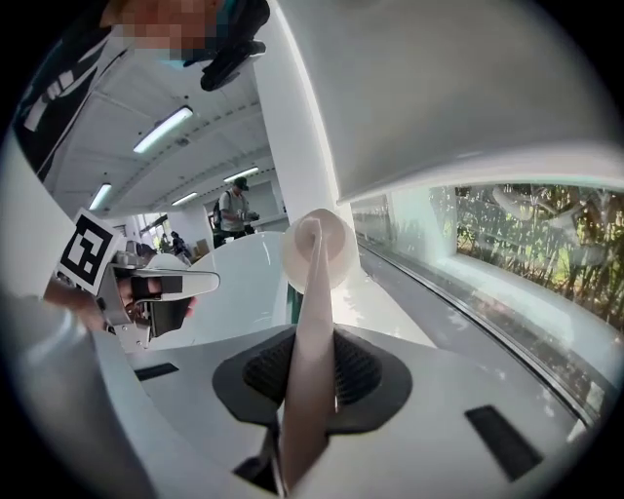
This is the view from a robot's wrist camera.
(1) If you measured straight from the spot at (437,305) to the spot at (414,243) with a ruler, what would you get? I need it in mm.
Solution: 367 mm
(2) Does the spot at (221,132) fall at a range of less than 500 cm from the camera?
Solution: yes
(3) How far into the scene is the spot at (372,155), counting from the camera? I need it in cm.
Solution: 19 cm
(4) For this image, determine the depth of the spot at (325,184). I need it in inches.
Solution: 18 in
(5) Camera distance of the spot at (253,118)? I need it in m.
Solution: 2.47 m
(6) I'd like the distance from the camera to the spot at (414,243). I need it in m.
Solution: 0.57 m
